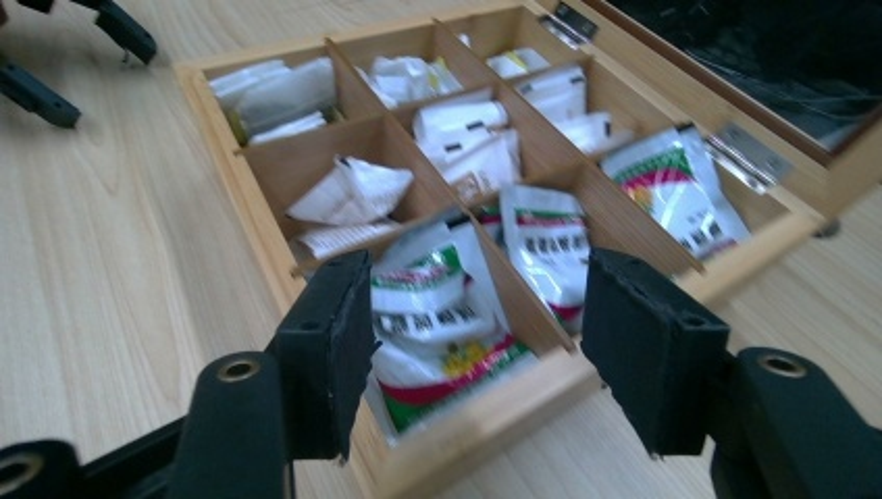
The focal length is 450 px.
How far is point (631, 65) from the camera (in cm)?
26.4
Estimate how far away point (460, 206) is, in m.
0.180
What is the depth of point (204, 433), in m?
0.055
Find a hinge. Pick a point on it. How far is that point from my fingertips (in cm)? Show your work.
Where the fingertips would meet: at (475, 275), depth ≈ 11.2 cm
Hinge: at (743, 154), depth ≈ 22.6 cm
Forward = object depth - fingertip depth = 22.6 - 11.2 = 11.4 cm
Right of the fingertips ≈ 14.4 cm
Down from the fingertips ≈ -5.4 cm
Straight-line distance = √(forward² + right² + down²) = √(11.4² + 14.4² + (-5.4)²) = 19.1 cm
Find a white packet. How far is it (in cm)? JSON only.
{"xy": [356, 194], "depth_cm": 21.3}
